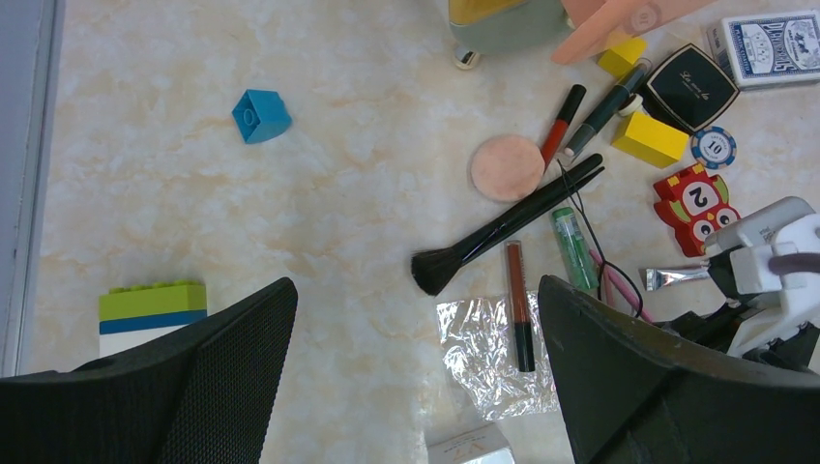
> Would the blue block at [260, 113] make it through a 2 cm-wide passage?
nope
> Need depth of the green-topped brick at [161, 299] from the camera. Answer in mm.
The green-topped brick at [161, 299] sits about 303 mm away.
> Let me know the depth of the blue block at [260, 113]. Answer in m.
The blue block at [260, 113] sits about 0.327 m away.
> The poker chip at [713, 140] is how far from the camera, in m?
About 0.367 m.
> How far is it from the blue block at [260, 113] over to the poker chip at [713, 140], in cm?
Around 38.8 cm, point to point.
